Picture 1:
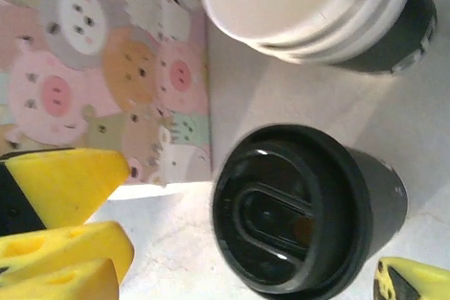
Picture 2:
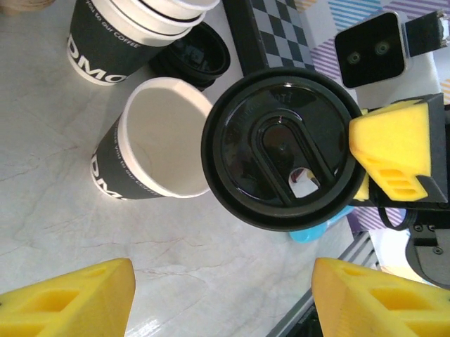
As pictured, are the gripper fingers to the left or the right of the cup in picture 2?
Right.
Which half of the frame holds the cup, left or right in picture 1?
Right.
